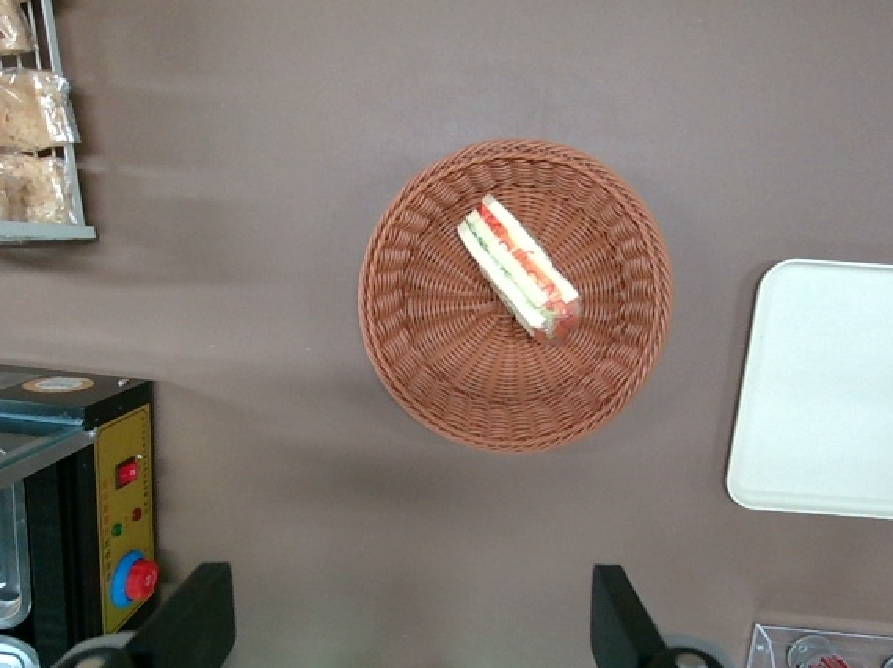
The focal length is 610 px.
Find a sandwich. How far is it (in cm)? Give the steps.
Position in the image: (518, 270)
Opposite edges: (494, 288), (542, 249)
Size in the image = √((542 - 494)² + (288 - 249)²) = 62 px
True size ≈ 5.2 cm
Depth = focal length × true size / size in the image = 610 × 5.2 / 62 = 51.2 cm
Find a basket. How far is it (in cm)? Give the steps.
Position in the image: (427, 363)
Opposite edges: (358, 295), (672, 295)
Size in the image = 672 - 358 = 314 px
True size ≈ 29.2 cm
Depth = focal length × true size / size in the image = 610 × 29.2 / 314 = 56.7 cm
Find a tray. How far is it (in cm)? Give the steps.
Position in the image: (851, 386)
Opposite edges: (841, 514), (858, 264)
Size in the image = √((858 - 841)² + (514 - 264)²) = 251 px
True size ≈ 26.7 cm
Depth = focal length × true size / size in the image = 610 × 26.7 / 251 = 64.9 cm
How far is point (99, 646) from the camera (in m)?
0.109
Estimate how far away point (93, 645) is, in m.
0.108
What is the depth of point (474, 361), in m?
0.627
